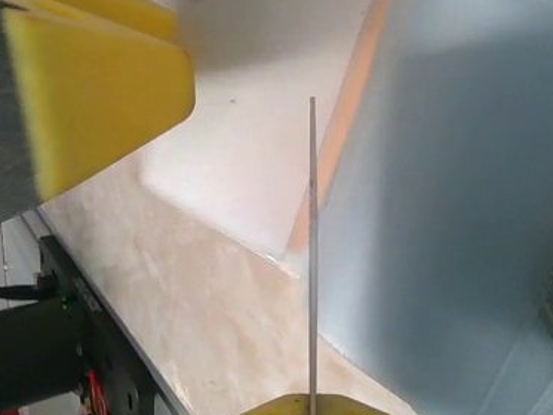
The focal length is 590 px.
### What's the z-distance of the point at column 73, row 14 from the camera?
The depth is 11.9 cm.

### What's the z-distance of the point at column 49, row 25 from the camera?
The depth is 10.4 cm.

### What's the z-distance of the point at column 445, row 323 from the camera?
The depth is 12.5 cm.

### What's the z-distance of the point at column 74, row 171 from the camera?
The depth is 11.6 cm.

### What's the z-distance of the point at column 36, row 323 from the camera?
The depth is 36.5 cm.

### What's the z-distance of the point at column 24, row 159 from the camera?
The depth is 11.1 cm.

